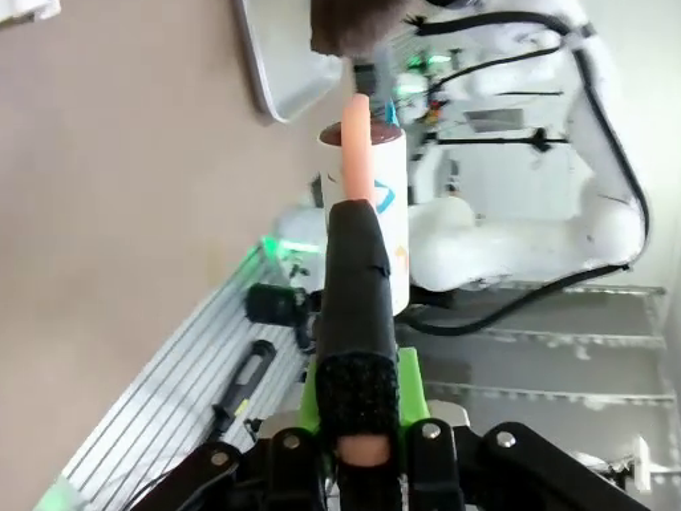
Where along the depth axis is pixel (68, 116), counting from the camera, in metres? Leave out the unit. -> 0.363
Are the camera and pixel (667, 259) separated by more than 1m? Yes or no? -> yes
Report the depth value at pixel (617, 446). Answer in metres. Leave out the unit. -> 2.741
